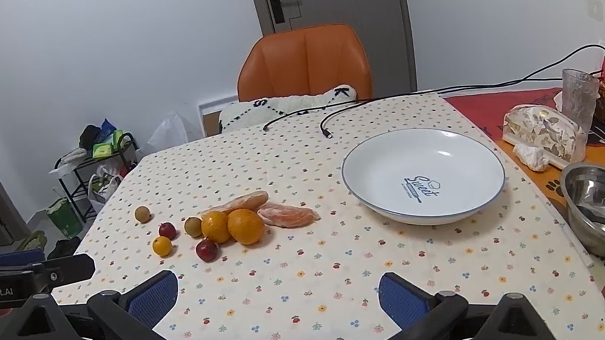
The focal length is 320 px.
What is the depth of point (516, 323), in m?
0.067
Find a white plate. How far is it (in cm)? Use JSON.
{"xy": [414, 176], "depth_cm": 39.5}
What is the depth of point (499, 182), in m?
0.296
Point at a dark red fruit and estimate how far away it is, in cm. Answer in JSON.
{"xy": [207, 250], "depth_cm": 35.7}
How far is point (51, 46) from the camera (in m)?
1.543
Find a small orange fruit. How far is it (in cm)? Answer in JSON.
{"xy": [245, 225], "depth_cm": 35.4}
